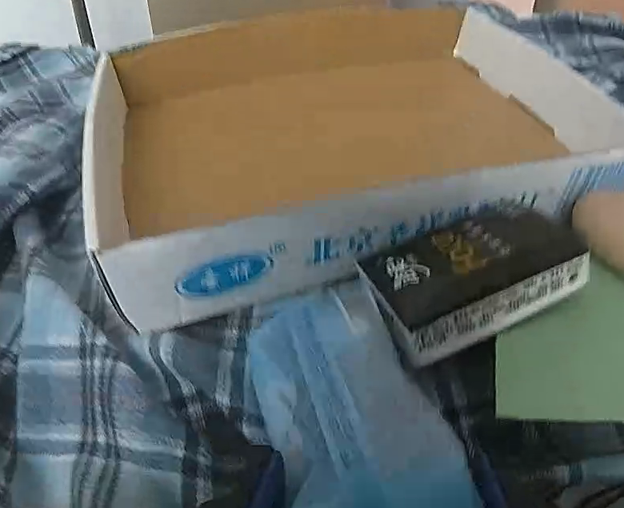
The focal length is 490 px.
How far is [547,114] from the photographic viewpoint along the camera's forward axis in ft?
0.85

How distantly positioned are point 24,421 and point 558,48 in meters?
0.42

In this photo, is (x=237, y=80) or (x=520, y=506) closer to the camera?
(x=520, y=506)

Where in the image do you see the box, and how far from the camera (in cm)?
(300, 264), 16.1 cm

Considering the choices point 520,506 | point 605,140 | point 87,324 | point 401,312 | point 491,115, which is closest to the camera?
point 520,506

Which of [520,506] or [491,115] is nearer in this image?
[520,506]

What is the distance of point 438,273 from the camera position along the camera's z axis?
0.14 meters

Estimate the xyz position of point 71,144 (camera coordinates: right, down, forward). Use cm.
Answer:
(-13.2, -6.3, 24.3)

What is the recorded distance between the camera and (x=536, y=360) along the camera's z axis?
12.3 centimetres

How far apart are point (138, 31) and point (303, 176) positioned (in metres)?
1.44

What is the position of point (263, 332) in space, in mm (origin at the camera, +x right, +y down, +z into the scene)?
(-14, 23, 142)

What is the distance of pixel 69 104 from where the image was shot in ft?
0.96

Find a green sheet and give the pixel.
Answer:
[604,368]

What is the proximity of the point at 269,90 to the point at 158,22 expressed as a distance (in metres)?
0.82

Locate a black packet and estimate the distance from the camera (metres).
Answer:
(476, 280), 0.131 metres

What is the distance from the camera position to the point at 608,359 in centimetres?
11.8

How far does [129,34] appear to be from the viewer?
1364 mm

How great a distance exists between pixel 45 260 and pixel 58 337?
38 millimetres

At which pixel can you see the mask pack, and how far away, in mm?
[360, 424], 103 mm

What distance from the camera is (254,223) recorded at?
5.66 inches

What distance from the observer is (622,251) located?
14.1cm
